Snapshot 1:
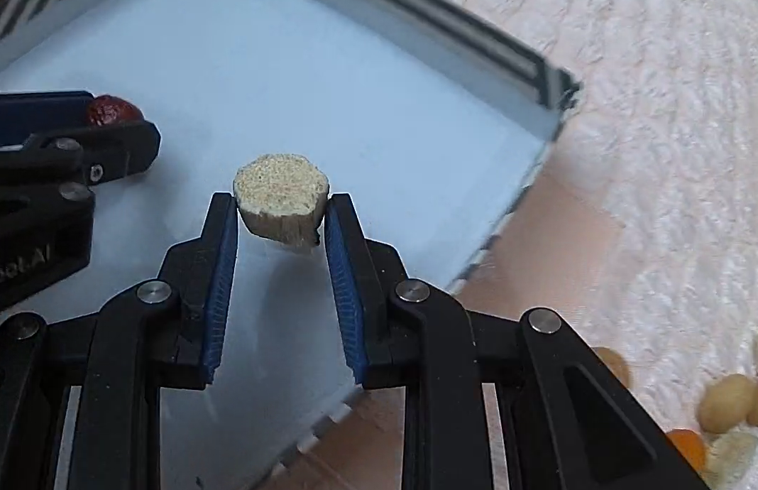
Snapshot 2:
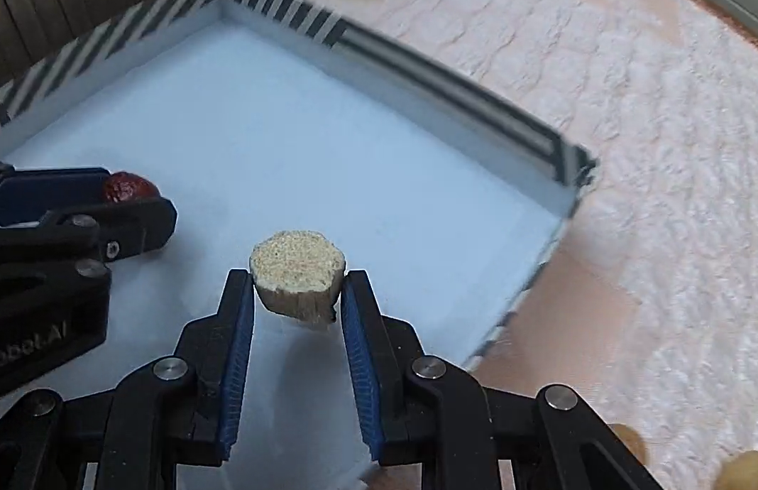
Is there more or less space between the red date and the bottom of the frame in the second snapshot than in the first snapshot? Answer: less
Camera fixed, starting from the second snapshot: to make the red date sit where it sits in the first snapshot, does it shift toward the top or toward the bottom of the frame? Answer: toward the top
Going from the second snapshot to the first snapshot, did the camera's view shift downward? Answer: yes
